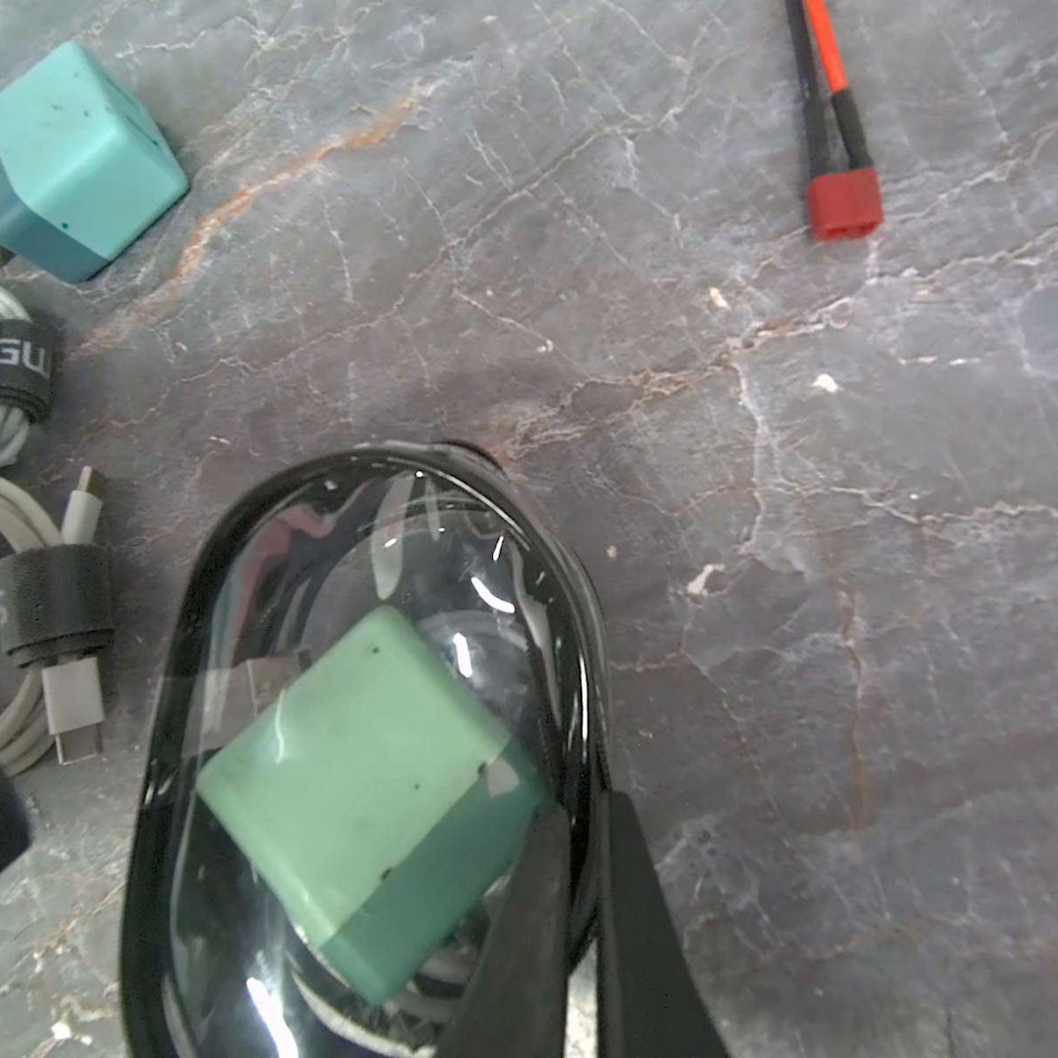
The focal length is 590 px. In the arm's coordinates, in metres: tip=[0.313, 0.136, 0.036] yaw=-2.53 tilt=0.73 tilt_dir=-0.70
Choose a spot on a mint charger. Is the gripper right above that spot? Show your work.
Mint charger: at (365, 778)
Spot straight below the gripper: (608, 812)
Gap right in the picture ~ -0.031 m
Gap up in the picture ~ 0.010 m
Picture right, in the arm's axes = (cos(yaw), sin(yaw)) = (cos(-2.53), sin(-2.53)) = (-0.819, -0.574)
Picture up, in the arm's axes = (-sin(yaw), cos(yaw)) = (0.574, -0.819)
Move = gap right * picture right + gap up * picture up = -0.031 * (-0.819, -0.574) + 0.010 * (0.574, -0.819) = (0.031, 0.010) m
New position = tip + move = (0.313, 0.136) + (0.031, 0.010) = (0.344, 0.146) m
Length of the move = sqrt(0.031**2 + 0.010**2) = 0.033 m
Lined up (within 0.02 m)? 0.033 >= 0.02, so no
